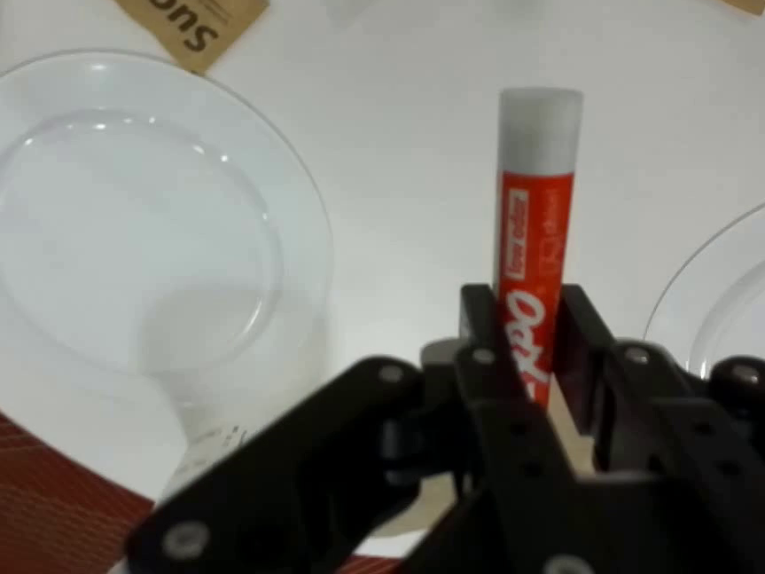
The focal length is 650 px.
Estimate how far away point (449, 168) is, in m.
0.29
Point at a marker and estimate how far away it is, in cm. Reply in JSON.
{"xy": [535, 231], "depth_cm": 14.5}
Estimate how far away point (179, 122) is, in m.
0.28
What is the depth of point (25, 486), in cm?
71.3
